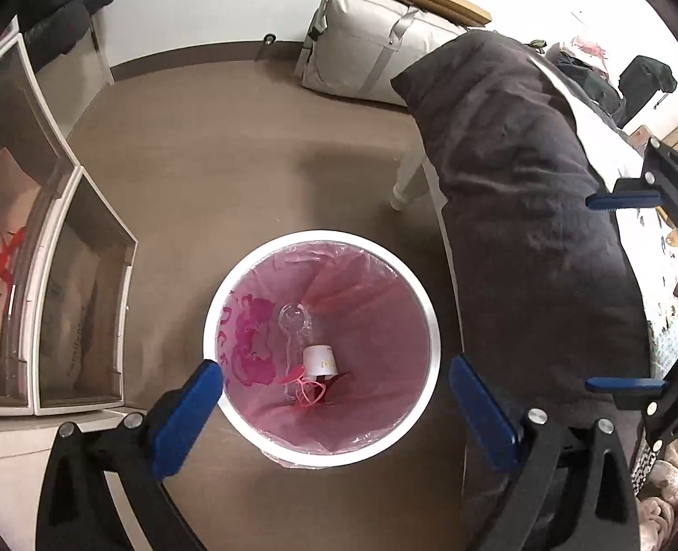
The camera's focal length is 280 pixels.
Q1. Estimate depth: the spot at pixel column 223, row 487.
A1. about 41.0 cm

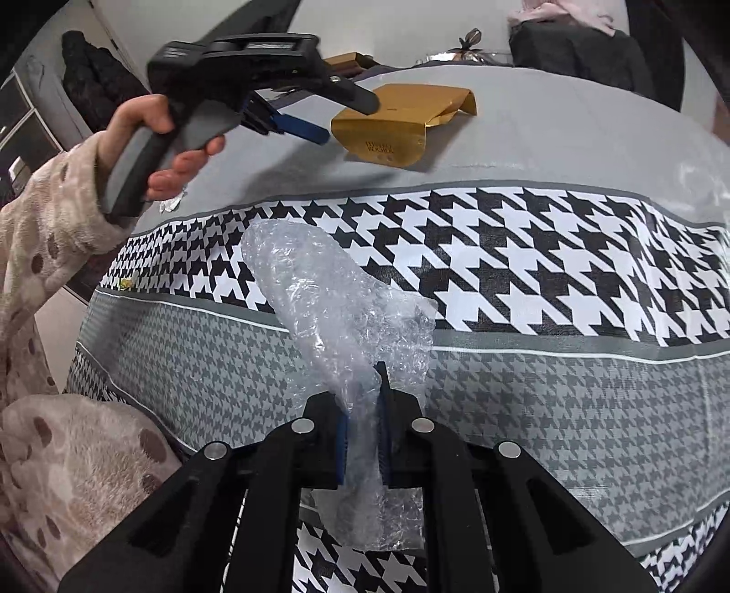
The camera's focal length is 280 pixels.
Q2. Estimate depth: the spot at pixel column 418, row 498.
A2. about 10.0 cm

